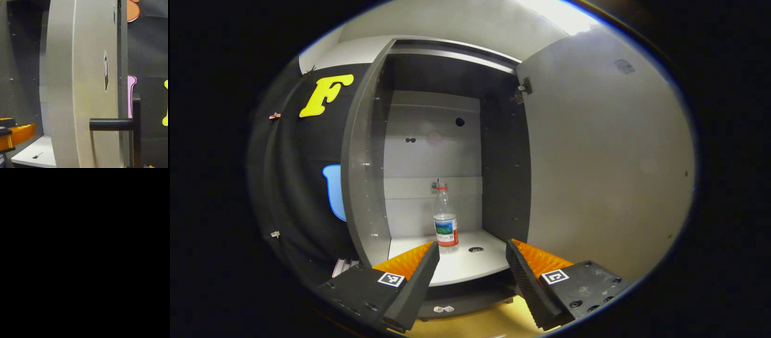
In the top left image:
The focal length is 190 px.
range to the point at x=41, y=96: 748 mm
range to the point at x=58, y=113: 110 mm
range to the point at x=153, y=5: 916 mm
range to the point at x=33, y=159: 524 mm
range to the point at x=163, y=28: 915 mm
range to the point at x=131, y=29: 936 mm
